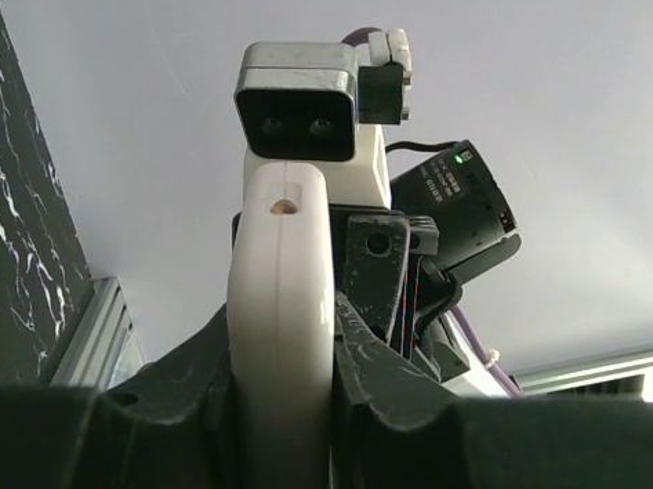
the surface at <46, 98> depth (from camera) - 56cm
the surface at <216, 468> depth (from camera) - 7cm
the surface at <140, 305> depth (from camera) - 73cm
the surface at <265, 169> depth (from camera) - 11cm
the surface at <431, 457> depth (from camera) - 4cm
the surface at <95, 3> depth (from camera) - 56cm
